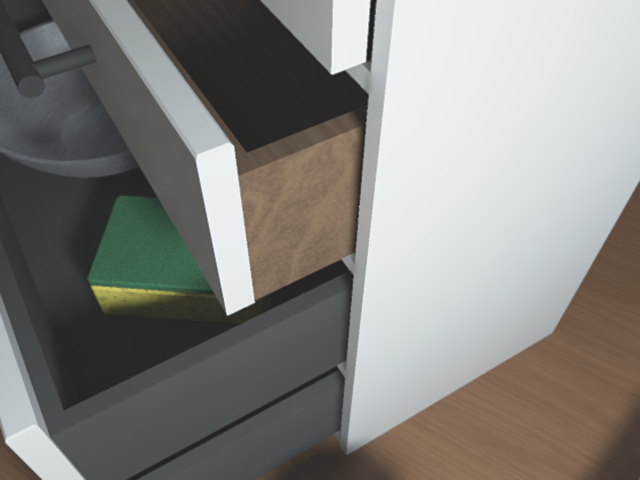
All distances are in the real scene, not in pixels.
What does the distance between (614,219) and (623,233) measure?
18.7cm

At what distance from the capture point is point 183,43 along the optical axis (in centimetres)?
36.5

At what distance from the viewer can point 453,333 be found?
0.37m

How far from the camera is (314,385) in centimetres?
37.4

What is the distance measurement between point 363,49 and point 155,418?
18.7 cm

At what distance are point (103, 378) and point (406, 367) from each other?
167mm

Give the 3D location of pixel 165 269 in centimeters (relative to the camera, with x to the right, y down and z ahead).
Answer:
(-8.3, 1.6, 34.6)

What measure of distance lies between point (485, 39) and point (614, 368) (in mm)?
353

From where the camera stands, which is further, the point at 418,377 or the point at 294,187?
the point at 418,377

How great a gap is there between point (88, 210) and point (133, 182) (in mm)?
35

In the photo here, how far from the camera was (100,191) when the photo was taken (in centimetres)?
42.8

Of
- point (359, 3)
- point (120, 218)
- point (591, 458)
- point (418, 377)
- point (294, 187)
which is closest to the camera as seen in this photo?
point (359, 3)

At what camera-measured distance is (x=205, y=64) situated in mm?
353

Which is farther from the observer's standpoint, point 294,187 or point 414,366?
point 414,366

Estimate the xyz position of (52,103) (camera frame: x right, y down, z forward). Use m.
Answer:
(-0.193, -0.099, 0.468)

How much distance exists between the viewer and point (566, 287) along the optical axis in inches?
16.83

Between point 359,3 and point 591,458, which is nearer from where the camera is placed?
point 359,3

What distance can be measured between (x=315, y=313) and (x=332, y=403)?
113mm

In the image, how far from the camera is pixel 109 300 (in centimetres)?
35.5

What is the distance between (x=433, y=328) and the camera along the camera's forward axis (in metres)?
0.35

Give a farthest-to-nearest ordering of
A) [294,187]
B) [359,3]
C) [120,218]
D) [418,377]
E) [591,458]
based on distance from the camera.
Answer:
[591,458], [418,377], [120,218], [294,187], [359,3]

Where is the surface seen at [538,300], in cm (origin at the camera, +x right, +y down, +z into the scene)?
(14.0, 3.9, 41.5)

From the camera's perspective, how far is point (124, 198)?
377mm
